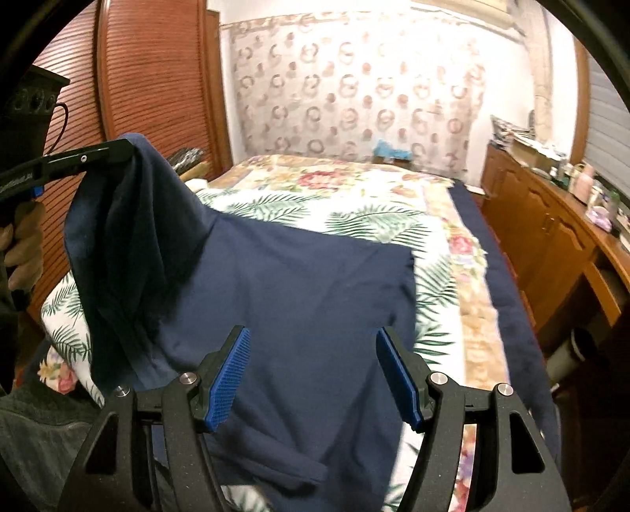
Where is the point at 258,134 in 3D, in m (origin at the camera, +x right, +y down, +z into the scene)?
(-0.533, -1.301, 2.063)

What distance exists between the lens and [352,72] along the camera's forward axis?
1.520 m

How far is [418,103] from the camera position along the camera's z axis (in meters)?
1.536

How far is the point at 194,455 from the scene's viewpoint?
0.042 m

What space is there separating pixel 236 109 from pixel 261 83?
14.71 inches

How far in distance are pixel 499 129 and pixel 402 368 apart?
228.6 centimetres

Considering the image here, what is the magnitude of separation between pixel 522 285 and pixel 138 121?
2.162 metres

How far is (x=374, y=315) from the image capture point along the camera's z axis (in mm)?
252

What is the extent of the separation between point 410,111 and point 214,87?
151.5cm

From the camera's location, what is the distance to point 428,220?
0.426 meters

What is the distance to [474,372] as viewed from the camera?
42.8 cm

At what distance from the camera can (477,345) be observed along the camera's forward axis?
0.475 meters

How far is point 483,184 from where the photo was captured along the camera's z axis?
1.715 m

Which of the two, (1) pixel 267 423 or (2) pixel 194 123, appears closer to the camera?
(1) pixel 267 423

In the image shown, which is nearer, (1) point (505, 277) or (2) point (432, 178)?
(1) point (505, 277)

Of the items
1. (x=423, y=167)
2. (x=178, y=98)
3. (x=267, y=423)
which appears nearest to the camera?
(x=267, y=423)

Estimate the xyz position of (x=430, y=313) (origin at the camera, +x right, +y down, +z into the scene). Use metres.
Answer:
(0.139, 0.053, 0.264)

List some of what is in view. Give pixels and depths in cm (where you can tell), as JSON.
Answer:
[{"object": "navy blue garment", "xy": [299, 299]}, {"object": "slatted wooden wardrobe", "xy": [158, 91], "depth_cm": 73.5}]
